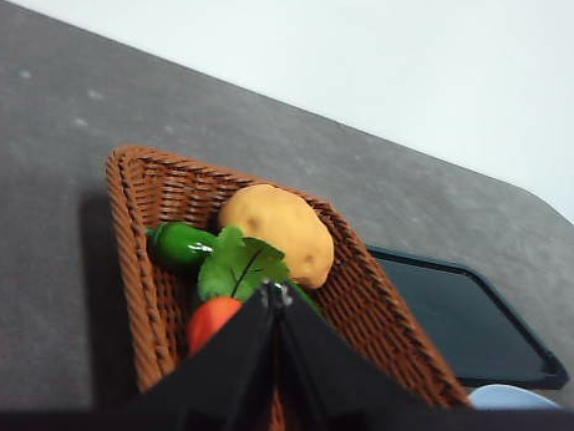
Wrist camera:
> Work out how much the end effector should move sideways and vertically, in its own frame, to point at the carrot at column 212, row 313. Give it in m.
left by 0.034 meters, then down by 0.098 meters
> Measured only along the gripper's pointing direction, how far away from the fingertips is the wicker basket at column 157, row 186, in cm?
approximately 25.4 centimeters
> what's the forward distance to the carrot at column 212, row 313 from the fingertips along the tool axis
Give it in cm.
approximately 14.5 centimeters
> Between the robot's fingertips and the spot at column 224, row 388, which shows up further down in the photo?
the spot at column 224, row 388
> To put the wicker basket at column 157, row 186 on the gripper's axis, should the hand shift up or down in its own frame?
down
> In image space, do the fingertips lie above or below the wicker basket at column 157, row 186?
below
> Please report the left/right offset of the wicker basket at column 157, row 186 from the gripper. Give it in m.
left by 0.083 meters
